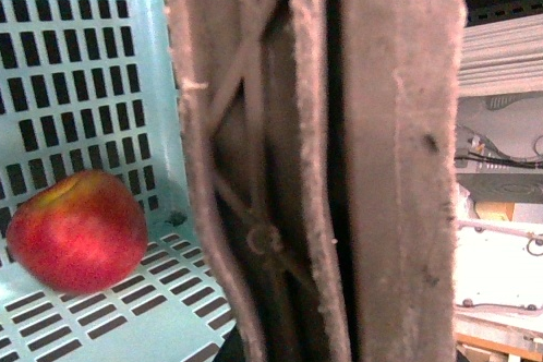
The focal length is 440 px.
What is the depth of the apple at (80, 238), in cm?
26.9
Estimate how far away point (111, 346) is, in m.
0.258
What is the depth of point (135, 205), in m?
0.289
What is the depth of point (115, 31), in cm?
29.9
